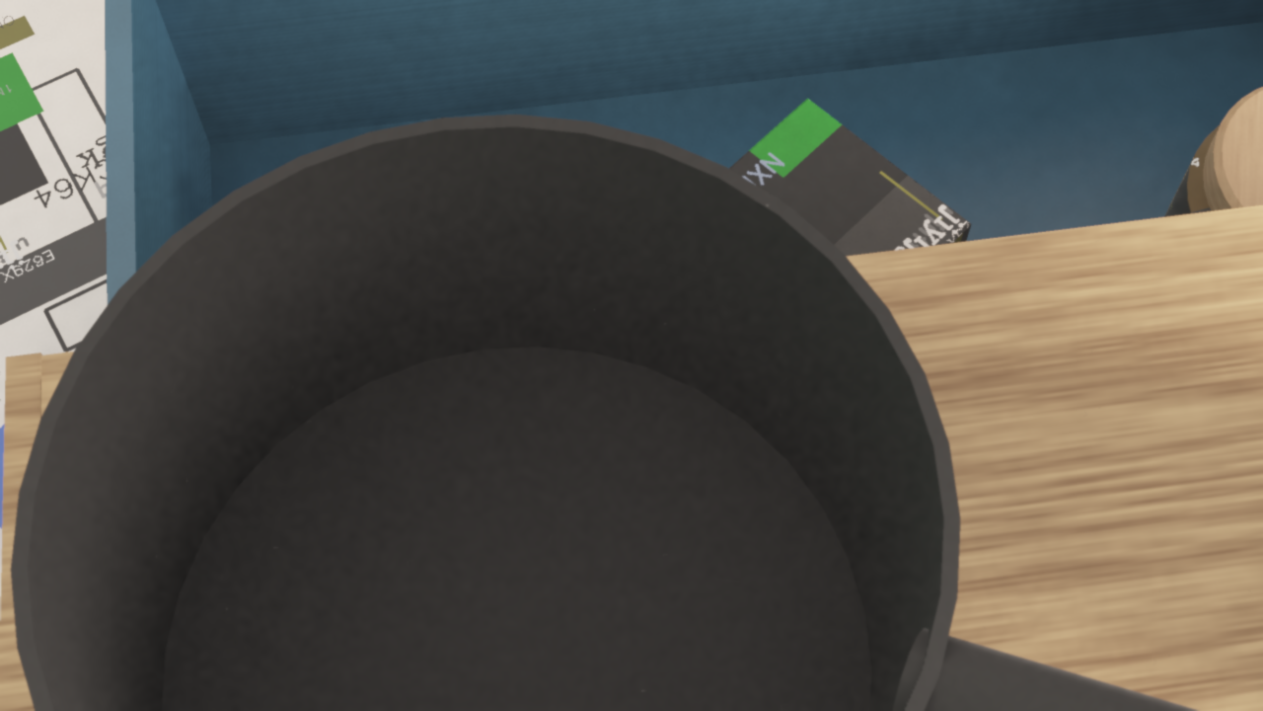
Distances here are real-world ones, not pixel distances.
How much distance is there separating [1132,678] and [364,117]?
0.363 m

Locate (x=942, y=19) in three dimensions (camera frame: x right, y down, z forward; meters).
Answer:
(0.112, -0.121, 0.656)

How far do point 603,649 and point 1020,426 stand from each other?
0.115 meters

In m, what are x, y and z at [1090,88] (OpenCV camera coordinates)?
(0.170, -0.099, 0.672)

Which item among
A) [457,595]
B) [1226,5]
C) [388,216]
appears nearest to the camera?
[388,216]

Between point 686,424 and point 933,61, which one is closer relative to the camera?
point 686,424

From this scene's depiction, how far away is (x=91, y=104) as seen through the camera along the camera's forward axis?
0.684 meters

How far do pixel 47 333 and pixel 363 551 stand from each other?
0.878ft

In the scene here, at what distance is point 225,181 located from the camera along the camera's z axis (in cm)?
65.5

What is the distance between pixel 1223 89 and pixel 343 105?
12.70 inches

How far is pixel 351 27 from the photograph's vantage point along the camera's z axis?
0.614 metres

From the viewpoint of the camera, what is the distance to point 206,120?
0.649m

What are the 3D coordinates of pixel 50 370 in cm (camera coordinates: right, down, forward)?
(-14.3, 0.4, 44.6)

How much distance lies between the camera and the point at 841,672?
0.407 meters

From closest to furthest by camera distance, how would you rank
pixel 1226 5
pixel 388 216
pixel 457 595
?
pixel 388 216
pixel 457 595
pixel 1226 5

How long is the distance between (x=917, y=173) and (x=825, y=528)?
262 mm

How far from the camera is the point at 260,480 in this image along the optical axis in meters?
0.429

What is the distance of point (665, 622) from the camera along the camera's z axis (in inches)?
16.23

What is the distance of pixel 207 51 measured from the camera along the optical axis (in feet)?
2.016

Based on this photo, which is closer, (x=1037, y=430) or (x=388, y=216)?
(x=388, y=216)

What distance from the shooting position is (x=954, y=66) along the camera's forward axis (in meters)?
0.677

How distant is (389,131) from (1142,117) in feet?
1.264

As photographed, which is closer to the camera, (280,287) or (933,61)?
(280,287)
